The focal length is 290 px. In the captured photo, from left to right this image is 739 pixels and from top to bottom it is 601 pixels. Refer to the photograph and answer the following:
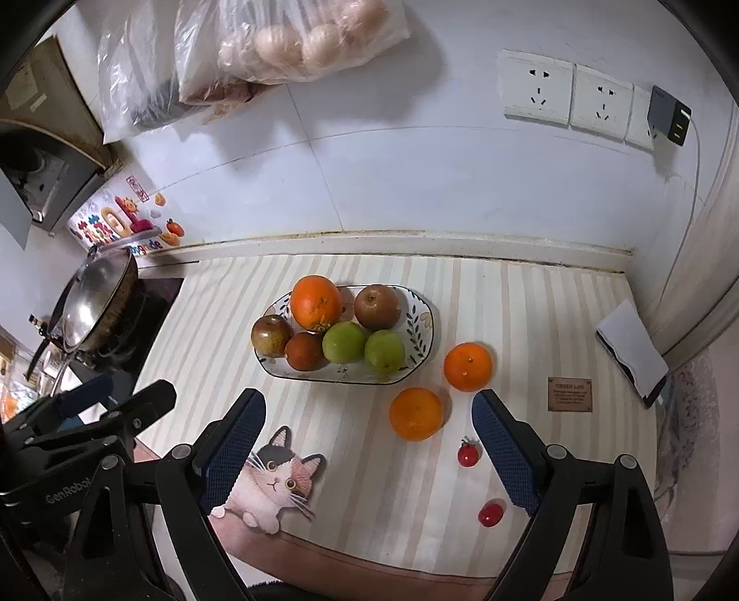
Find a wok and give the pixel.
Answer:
(92, 308)

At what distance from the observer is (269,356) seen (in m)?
0.406

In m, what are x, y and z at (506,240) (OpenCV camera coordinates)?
(0.229, -0.122, 0.421)

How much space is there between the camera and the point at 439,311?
42.7cm

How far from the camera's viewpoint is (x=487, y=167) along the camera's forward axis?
12.97 inches

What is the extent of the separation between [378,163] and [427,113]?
10.8 centimetres

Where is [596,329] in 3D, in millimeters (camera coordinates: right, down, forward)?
(352, 24, 336)

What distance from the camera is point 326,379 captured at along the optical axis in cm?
37.6

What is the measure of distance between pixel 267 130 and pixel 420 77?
0.754 feet

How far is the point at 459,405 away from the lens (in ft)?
1.130

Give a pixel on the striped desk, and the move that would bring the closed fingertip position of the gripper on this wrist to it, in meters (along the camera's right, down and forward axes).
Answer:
(531, 296), offset (0.261, -0.064, 0.273)

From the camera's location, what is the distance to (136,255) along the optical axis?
0.733 m

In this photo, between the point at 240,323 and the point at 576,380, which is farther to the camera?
the point at 240,323

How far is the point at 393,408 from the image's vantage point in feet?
1.066

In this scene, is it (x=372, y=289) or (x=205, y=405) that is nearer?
(x=372, y=289)

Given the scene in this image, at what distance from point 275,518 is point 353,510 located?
0.112m

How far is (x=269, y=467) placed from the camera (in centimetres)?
34.7

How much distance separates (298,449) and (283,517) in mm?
103

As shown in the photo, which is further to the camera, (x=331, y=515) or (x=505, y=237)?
(x=505, y=237)
